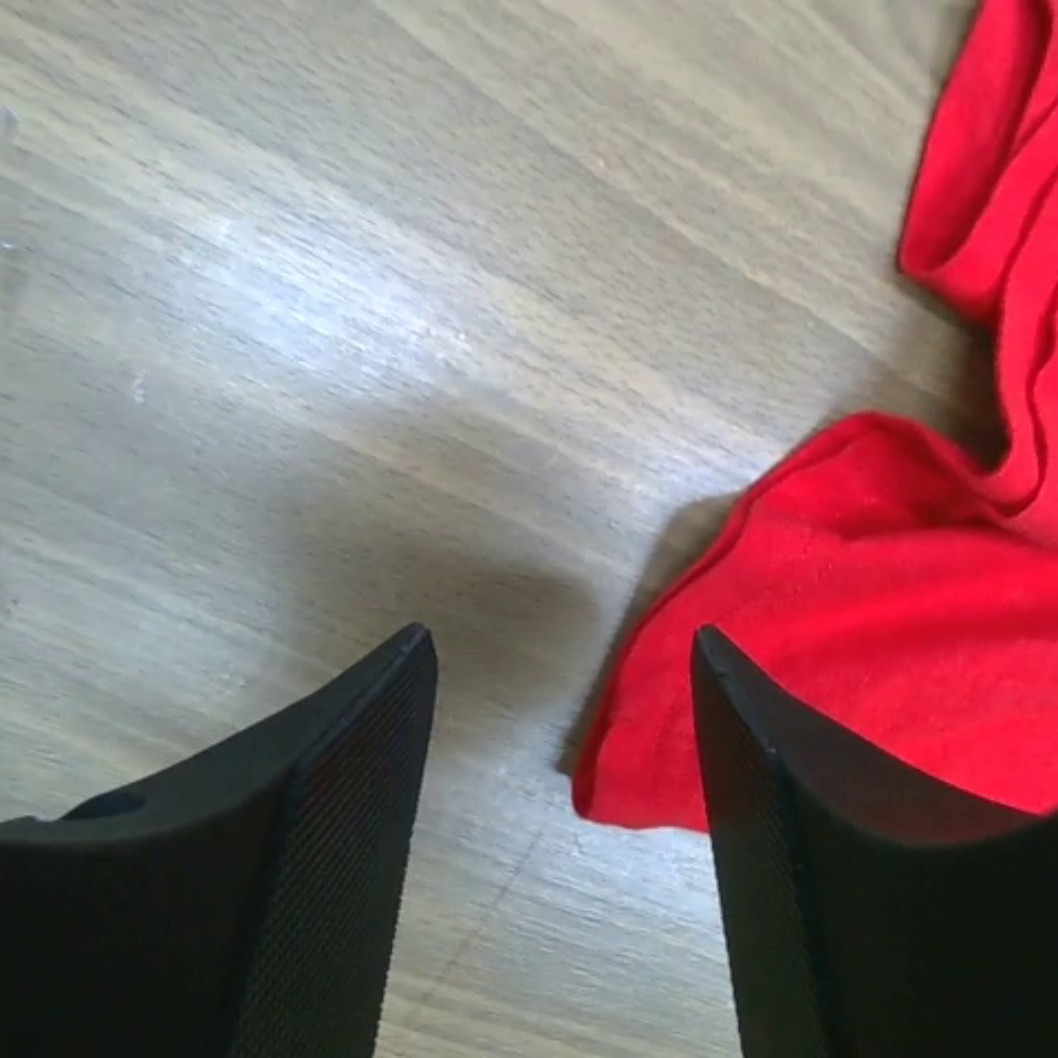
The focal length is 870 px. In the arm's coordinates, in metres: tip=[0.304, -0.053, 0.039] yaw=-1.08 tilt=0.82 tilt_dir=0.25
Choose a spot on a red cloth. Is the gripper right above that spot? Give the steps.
Red cloth: pixel (1056, 627)
Where the gripper would land: (529, 621)
Error right in the picture ≈ 0.114 m
Error up in the picture ≈ -0.004 m
Picture right, in the arm's axes = (cos(yaw), sin(yaw)) = (cos(-1.08), sin(-1.08)) = (0.471, -0.882)
Picture up, in the arm's axes = (-sin(yaw), cos(yaw)) = (0.882, 0.471)
Move = error right × picture right + error up × picture up = 0.114 × (0.471, -0.882) + (-0.004) × (0.882, 0.471) = (0.050, -0.102) m
Goal = tip + move = (0.304, -0.053) + (0.050, -0.102) = (0.354, -0.155) m
Length of the move = √(0.050² + (-0.102)²) = 0.114 m
Lined up (within 0.02 m)? 0.114 ≥ 0.02, so no
